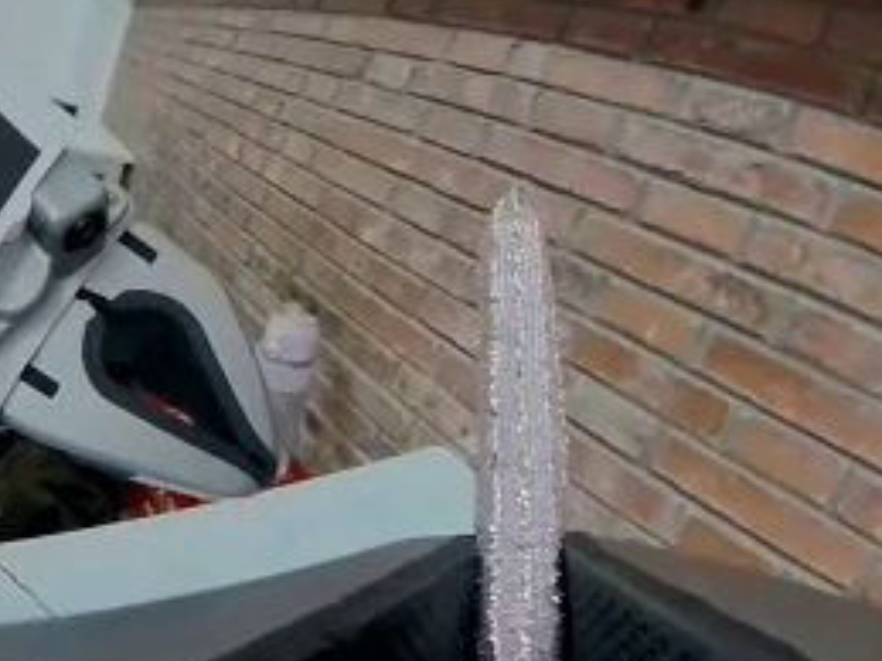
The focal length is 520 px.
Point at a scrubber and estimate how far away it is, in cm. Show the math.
Position in the image: (515, 431)
Opposite edges: (479, 479), (564, 476)
Size in pixels = √((564 − 479)² + (479 − 476)²) = 85 px
True size ≈ 1.9 cm
Depth = focal length × true size / size in pixels = 520 × 1.9 / 85 = 11.6 cm
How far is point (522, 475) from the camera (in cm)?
10.9
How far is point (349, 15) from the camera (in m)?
0.863
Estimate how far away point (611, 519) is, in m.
0.530
